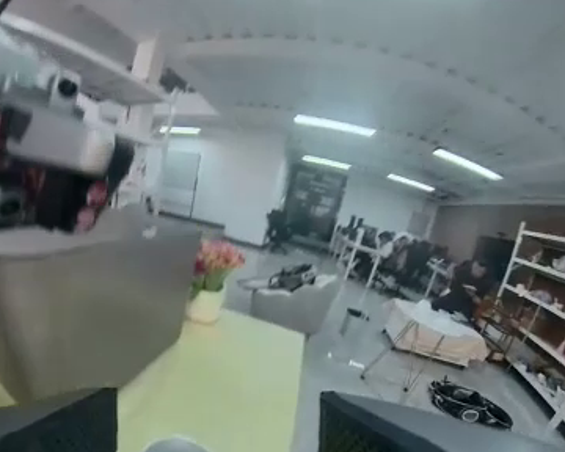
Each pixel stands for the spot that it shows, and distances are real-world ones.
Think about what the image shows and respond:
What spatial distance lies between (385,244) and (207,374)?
5171mm

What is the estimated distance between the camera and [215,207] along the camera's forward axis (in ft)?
20.162

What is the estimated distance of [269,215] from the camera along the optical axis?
6055 mm

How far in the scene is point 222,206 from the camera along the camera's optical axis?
6.137m

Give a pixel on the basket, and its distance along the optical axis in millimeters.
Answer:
(72, 305), 159 millimeters

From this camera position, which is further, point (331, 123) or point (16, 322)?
point (331, 123)

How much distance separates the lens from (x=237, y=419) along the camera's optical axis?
0.274m

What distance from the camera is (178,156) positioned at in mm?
5862

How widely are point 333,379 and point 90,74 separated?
10.126 feet

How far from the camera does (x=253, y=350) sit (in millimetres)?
463

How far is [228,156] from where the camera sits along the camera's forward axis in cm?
603.3

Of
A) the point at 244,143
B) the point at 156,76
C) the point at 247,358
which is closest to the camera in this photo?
the point at 247,358

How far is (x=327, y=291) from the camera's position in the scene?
7.071 ft

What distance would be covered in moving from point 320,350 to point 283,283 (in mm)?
764

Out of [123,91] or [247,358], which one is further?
[123,91]

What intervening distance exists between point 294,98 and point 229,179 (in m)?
2.748

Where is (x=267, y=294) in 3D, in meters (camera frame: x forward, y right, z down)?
(2.141, -0.125, 0.631)

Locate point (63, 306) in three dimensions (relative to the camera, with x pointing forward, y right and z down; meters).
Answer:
(0.148, -0.200, 0.068)
